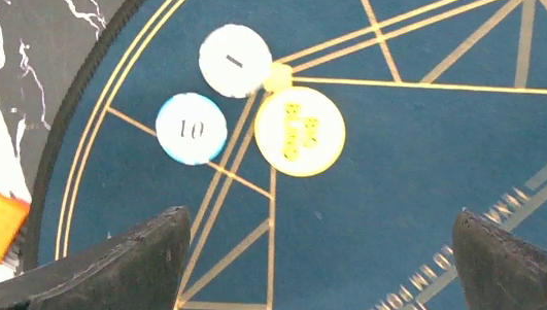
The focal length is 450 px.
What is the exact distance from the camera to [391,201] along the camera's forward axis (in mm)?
264

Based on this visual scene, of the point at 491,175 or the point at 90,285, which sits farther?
the point at 491,175

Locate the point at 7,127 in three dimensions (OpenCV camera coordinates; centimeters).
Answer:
(-15.7, -1.6, 28.3)

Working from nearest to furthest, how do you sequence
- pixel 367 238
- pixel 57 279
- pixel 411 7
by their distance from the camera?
pixel 57 279 < pixel 411 7 < pixel 367 238

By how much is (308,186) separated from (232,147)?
0.166 feet

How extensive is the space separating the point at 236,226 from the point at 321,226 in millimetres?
52

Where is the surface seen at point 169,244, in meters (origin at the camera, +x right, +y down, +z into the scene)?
(-0.030, 0.027, 0.135)

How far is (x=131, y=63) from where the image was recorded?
0.267m

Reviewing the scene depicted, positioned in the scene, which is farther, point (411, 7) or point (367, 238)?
point (367, 238)

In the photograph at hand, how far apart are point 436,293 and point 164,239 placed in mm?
203

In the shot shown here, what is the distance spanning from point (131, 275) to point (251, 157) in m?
0.161

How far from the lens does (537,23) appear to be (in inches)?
9.56

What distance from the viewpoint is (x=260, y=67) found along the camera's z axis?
259 millimetres

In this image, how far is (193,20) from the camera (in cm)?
26.0

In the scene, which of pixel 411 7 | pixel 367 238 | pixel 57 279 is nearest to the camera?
pixel 57 279

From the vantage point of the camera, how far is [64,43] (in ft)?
0.893

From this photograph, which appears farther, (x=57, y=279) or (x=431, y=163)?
(x=431, y=163)

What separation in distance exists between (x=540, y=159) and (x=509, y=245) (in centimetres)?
18.6

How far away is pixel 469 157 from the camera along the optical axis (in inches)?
10.10

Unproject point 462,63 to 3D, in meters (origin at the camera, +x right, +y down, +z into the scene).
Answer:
(0.110, -0.054, 0.250)

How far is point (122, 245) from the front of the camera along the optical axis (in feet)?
0.366

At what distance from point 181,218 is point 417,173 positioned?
16.2 centimetres

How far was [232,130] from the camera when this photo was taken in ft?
0.873
